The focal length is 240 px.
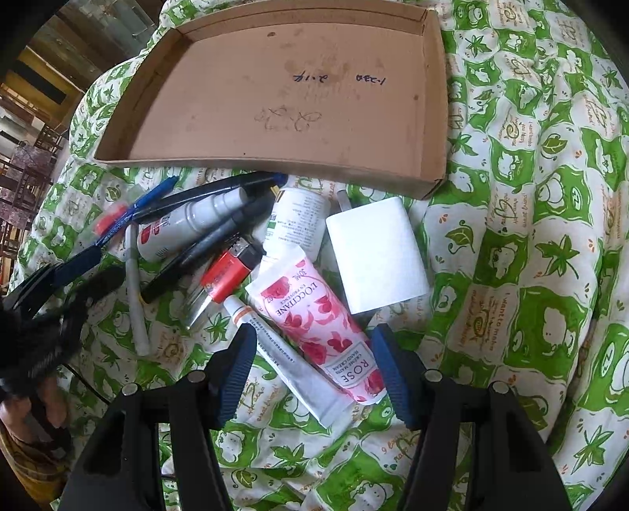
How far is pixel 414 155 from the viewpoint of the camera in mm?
142

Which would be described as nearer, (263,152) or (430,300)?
(430,300)

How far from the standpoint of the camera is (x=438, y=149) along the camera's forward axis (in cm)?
11.4

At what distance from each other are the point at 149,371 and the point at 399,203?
0.217 meters

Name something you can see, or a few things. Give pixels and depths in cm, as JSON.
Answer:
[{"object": "red lighter", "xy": [232, 271], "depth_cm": 15.6}, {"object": "empty cardboard tray", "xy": [275, 165], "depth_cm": 13.6}, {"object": "pink rose hand-cream tube", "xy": [315, 315], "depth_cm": 12.5}, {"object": "white block", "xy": [377, 252], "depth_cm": 12.6}, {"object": "small white bottle", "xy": [295, 224], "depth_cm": 13.0}, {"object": "thin white tube", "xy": [283, 354], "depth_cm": 13.7}]

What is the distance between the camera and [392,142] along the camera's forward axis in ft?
0.473

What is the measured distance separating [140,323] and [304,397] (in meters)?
0.145

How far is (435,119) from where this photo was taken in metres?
0.122

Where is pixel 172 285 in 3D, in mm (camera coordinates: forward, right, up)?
(166, -112, -17)

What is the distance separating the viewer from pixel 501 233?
4.66 inches

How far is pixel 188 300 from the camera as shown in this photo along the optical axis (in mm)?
166

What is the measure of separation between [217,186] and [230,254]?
0.052 m

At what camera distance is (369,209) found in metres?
0.128

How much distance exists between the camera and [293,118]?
0.506 ft

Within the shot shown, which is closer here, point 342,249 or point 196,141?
point 342,249

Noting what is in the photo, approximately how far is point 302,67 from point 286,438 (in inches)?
11.16

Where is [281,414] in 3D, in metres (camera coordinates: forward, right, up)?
(0.137, -0.022, -0.100)
